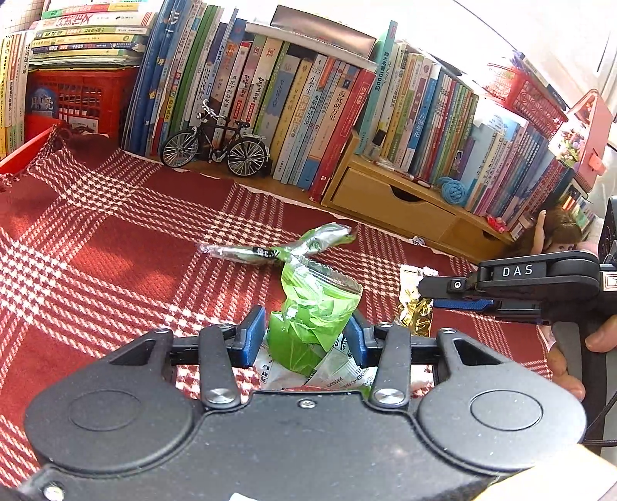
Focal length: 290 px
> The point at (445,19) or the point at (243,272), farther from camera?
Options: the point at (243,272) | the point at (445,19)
the point at (445,19)
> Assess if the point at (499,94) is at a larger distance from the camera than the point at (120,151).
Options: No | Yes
Yes
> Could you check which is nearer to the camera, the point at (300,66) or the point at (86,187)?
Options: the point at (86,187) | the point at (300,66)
the point at (86,187)
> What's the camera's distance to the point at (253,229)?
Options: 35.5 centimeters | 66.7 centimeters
35.5 centimeters
